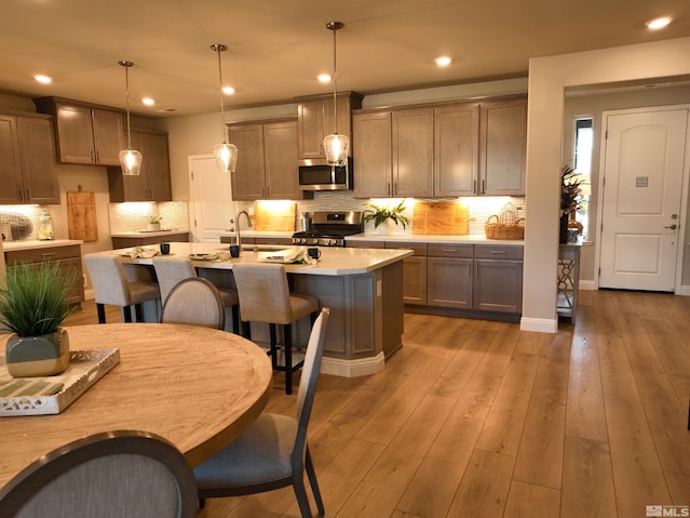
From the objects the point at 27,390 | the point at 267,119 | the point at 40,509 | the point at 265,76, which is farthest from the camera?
the point at 267,119

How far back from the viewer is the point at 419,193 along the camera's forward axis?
17.9 ft

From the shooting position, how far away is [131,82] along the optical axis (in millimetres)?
5009

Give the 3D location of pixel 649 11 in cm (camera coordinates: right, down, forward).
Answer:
(209, -169, 325)

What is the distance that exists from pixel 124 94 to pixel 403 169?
11.1ft

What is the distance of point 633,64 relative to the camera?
3977 millimetres

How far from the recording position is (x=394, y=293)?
388cm

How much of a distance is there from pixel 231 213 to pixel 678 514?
6.09m

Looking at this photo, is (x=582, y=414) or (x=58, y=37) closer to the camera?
(x=582, y=414)

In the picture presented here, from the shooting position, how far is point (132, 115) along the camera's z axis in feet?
22.3

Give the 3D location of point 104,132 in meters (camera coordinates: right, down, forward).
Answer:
(-3.13, -1.64, 6.15)

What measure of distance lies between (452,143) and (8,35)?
13.4ft

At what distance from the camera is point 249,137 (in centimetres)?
635

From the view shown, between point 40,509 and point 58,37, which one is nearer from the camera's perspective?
point 40,509

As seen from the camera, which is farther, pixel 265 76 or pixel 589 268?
pixel 589 268

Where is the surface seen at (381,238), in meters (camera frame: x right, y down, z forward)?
(0.42, -0.24, 5.45)

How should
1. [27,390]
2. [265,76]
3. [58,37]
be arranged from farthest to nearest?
[265,76]
[58,37]
[27,390]

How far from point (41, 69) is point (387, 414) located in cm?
444

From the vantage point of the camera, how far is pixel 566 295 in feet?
16.6

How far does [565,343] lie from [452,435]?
207cm

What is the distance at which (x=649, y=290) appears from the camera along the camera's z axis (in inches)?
242

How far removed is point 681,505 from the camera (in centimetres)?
199

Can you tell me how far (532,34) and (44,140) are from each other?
5.33m
